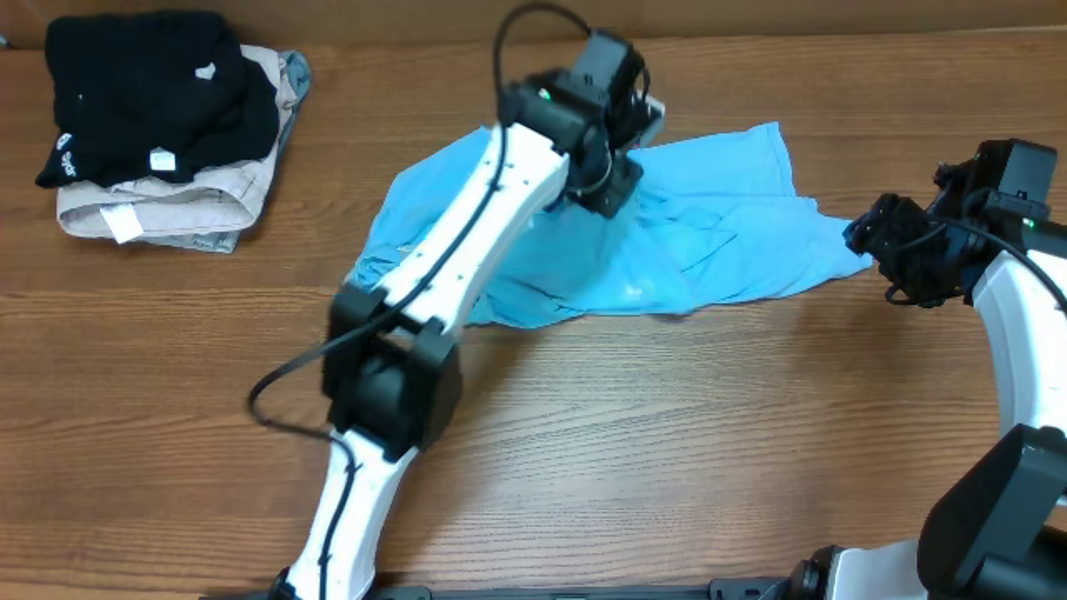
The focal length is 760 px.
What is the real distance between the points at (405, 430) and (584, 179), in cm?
29.9
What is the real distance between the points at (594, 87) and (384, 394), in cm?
31.2
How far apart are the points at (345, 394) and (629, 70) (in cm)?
36.8
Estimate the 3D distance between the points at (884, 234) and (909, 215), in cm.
3.1
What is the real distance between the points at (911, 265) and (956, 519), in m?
0.32
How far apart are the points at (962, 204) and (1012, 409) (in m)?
0.25
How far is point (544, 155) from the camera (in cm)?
57.2
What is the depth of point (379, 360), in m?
0.56
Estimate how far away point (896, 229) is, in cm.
74.4
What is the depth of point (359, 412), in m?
0.57
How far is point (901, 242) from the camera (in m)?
0.74
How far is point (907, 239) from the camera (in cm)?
73.2
